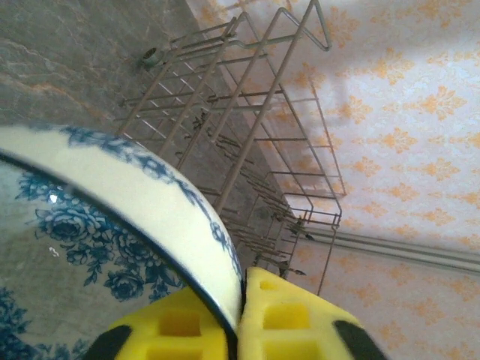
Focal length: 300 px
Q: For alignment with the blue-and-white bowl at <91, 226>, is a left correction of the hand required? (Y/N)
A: Y
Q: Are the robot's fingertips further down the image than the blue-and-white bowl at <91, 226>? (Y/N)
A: Y
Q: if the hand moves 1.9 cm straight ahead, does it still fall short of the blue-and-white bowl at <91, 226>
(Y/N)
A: Y
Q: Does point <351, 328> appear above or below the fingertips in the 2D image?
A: below
